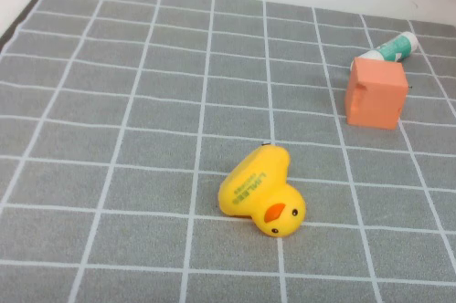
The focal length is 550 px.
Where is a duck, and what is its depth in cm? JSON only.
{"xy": [254, 191], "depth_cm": 28.4}
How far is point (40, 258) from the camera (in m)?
0.27
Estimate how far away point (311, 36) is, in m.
0.52
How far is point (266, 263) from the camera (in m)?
0.29
